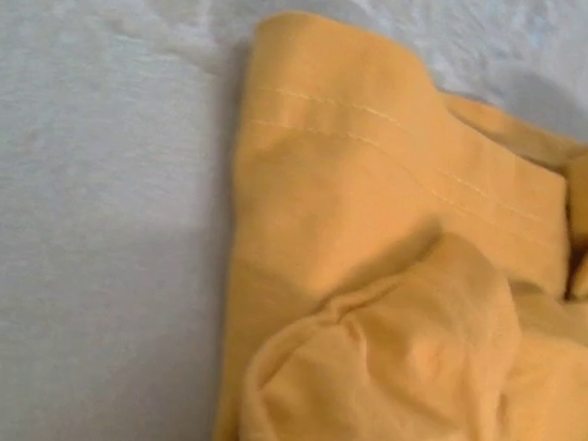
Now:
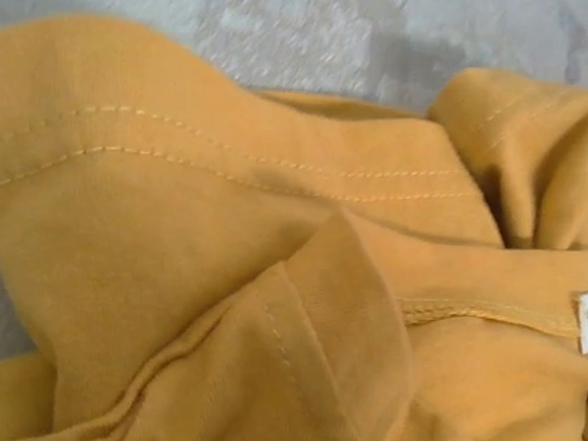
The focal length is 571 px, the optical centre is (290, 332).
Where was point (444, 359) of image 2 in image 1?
out of view
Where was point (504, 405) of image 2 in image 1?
out of view
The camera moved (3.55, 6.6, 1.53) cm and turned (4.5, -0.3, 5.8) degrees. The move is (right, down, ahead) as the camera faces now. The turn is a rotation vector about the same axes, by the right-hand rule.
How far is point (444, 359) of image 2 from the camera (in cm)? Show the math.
Same point in image 1: out of view, so can't triangulate
Depth ≈ 13.0 cm
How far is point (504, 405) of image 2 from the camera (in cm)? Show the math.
Same point in image 1: out of view, so can't triangulate
Depth ≈ 14.5 cm
